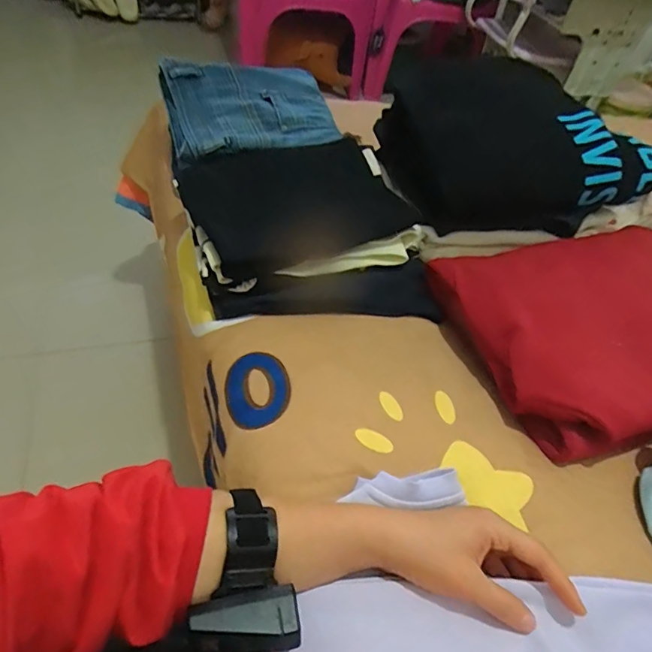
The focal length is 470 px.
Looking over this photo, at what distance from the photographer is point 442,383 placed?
1.662 feet

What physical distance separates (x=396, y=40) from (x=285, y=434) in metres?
1.836

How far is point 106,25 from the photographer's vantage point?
2.025 m

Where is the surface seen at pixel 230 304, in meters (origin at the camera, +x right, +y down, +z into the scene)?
(-0.105, -0.024, 0.523)

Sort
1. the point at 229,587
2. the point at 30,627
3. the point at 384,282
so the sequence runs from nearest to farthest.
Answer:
the point at 30,627 < the point at 229,587 < the point at 384,282

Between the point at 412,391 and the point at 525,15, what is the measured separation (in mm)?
1405

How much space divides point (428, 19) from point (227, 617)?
2.029m

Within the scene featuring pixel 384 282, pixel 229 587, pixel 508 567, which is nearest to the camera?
pixel 229 587

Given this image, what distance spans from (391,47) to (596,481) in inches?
72.29

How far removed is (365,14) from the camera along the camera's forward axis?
5.602 ft

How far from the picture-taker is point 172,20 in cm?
214.0

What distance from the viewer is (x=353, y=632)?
343 millimetres

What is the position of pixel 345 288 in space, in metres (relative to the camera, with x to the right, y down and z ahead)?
(0.022, -0.044, 0.554)

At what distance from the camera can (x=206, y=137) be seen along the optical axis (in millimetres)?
680

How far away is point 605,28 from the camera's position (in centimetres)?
138.0

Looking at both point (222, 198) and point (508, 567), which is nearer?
point (508, 567)

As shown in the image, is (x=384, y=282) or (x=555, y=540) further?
(x=384, y=282)

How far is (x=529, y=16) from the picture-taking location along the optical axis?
1384 mm

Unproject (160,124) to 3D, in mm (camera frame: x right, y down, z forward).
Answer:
(-318, -387, 909)

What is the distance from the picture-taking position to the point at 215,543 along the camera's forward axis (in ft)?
1.055

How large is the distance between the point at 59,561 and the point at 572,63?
5.815 ft

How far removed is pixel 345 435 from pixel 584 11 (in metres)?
1.528

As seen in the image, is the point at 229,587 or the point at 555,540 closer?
the point at 229,587
